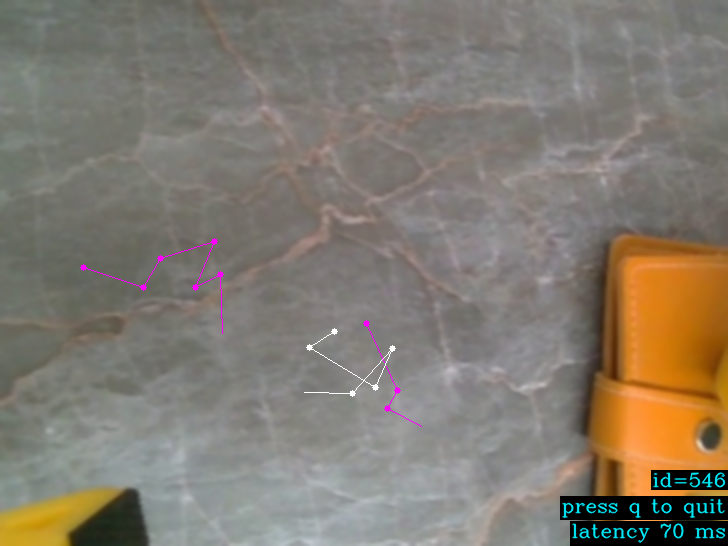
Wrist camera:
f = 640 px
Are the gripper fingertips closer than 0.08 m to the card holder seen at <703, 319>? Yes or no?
No.
